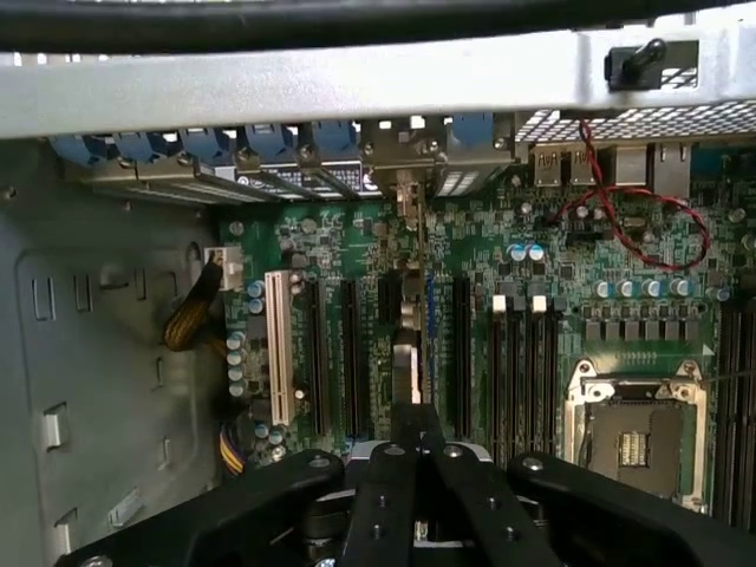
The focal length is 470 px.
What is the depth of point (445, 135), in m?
0.142
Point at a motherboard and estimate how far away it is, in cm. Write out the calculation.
Pixel: (565, 347)
Opposite edges: (227, 358), (742, 325)
Size in pixels = √((742 - 227)² + (358 - 325)²) = 516 px
Physical size ≈ 28.2 cm
Distance = focal length × physical size / size in pixels = 470 × 28.2 / 516 = 25.7 cm
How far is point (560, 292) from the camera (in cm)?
25.4
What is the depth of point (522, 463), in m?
0.108
